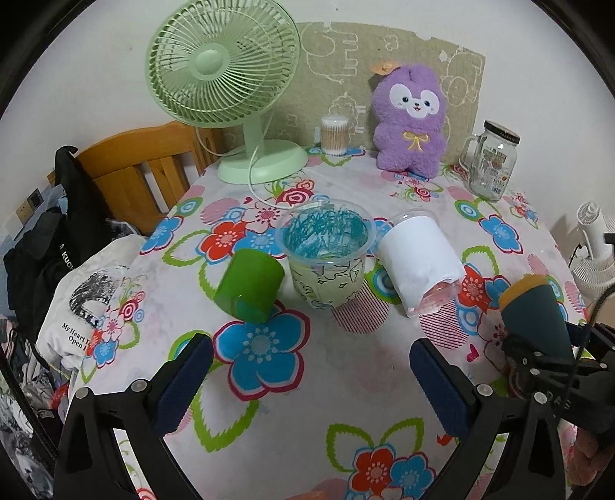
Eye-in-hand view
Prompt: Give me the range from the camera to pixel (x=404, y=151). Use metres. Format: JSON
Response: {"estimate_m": 0.349}

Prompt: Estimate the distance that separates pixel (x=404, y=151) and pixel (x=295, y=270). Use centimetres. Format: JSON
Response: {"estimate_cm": 31.5}

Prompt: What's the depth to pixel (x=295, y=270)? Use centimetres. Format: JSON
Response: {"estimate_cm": 18.6}

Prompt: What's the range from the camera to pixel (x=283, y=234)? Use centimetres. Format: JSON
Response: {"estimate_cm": 19.1}

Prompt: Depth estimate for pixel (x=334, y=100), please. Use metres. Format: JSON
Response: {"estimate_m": 0.389}

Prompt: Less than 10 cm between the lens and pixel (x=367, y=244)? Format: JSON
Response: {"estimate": false}

